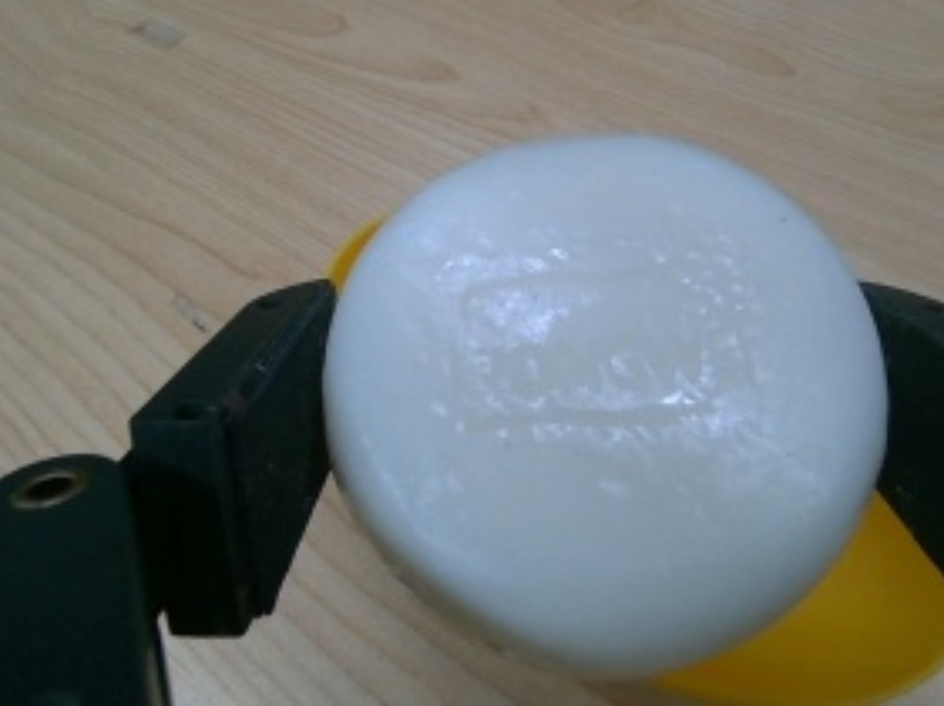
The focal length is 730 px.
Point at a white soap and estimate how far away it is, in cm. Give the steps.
Location: (606, 388)
Edge pixels: (375, 242), (836, 550)
Apparent size = √((836 − 375)² + (550 − 242)²) = 554 px
Real size ≈ 6.0 cm
Distance = focal length × real size / apparent size = 730 × 6.0 / 554 = 7.9 cm
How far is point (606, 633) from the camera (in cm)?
6.8
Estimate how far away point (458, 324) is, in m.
0.079
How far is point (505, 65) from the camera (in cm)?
25.0
